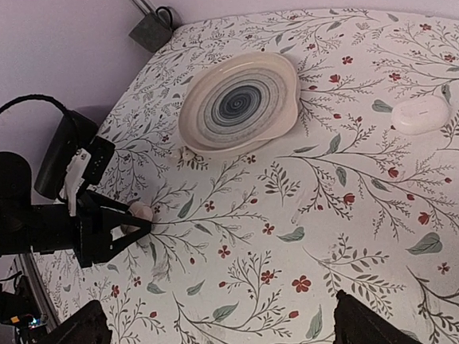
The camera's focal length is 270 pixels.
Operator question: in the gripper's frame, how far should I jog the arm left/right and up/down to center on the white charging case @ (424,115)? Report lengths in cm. Right by 20.5 centimeters; up by 5.4 centimeters
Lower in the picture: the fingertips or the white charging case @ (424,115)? The fingertips
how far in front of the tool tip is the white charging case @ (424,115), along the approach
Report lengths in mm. 153 millimeters
